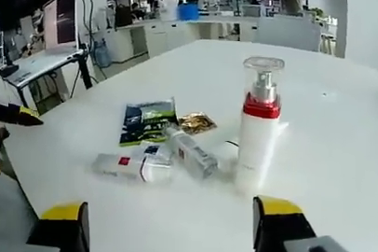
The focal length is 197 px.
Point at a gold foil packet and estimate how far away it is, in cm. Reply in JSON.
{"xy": [198, 121], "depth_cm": 38.7}
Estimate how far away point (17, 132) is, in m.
0.445
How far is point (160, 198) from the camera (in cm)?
24.3
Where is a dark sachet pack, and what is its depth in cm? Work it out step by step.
Location: (146, 121)
Endpoints: (121, 126), (176, 118)
Size in the image = √((176 - 121)² + (126 - 118)²) = 56 px
True size ≈ 11.5 cm
Distance from the camera = focal length × true size / size in the image = 197 × 11.5 / 56 = 40.5 cm
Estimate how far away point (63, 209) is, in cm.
8.7
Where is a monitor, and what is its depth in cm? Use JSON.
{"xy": [61, 18], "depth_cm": 59.1}
